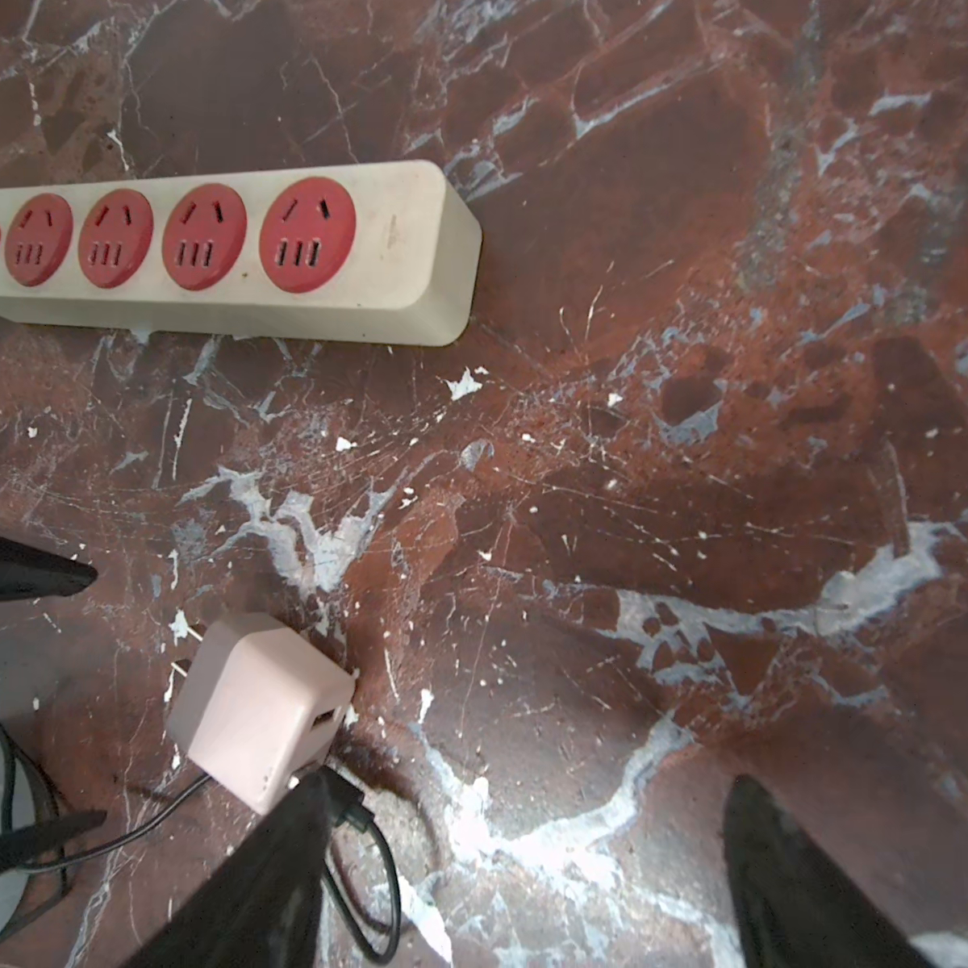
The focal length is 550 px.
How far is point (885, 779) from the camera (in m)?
0.14
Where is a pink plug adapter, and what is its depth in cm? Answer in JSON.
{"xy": [262, 700], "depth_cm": 16.7}
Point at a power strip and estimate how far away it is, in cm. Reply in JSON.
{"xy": [306, 253], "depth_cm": 17.6}
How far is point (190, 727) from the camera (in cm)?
17.3
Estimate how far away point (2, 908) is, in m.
0.21
